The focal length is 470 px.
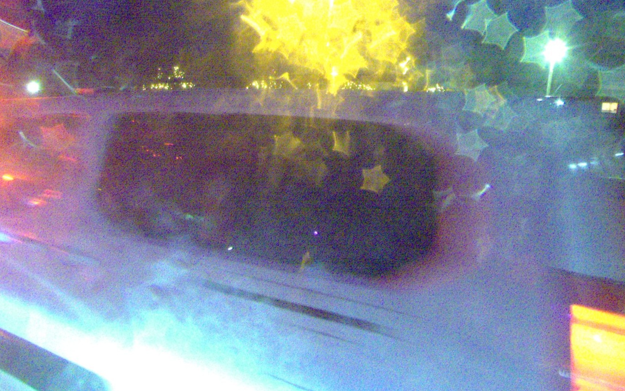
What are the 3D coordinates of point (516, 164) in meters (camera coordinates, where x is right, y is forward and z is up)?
(0.49, 1.14, 0.07)

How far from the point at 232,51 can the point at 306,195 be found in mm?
655

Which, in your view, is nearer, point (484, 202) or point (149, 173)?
point (484, 202)

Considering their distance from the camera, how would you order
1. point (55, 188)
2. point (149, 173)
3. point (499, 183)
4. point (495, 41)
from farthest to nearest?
point (55, 188) → point (149, 173) → point (495, 41) → point (499, 183)

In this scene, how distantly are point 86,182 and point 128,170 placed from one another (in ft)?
0.74

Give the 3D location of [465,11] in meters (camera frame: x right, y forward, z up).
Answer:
(0.46, 1.40, 0.54)

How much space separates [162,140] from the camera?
194cm

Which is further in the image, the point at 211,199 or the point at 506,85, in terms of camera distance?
the point at 211,199

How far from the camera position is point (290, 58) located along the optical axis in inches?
67.2

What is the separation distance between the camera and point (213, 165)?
5.59 ft

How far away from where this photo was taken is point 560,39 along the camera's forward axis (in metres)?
1.20

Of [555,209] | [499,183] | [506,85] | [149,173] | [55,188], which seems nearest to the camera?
[555,209]

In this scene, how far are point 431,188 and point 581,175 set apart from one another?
1.28 feet

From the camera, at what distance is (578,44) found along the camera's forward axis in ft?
3.81

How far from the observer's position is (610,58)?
119 cm

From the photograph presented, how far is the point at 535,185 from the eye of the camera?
1126mm

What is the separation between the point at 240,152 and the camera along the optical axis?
1.81 meters

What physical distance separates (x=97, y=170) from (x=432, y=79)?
1.50 meters

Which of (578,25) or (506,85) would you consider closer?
(578,25)

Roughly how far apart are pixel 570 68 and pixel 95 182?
6.16 feet

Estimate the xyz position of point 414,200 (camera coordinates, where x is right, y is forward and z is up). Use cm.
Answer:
(29, 132, -1)

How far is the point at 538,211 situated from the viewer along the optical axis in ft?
3.74

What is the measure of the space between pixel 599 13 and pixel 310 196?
0.97m
